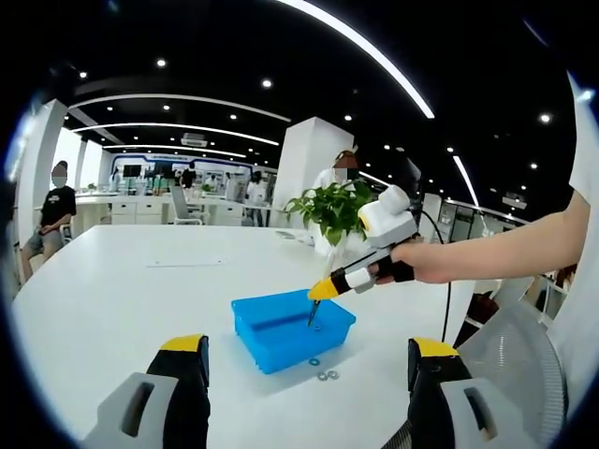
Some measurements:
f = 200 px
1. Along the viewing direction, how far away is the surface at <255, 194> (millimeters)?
3645
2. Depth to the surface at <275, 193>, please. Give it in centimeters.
376.9
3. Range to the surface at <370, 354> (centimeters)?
28.6
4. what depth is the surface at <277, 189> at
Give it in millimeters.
3700
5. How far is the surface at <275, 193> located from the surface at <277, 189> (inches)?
4.0
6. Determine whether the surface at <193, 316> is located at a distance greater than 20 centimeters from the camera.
Yes
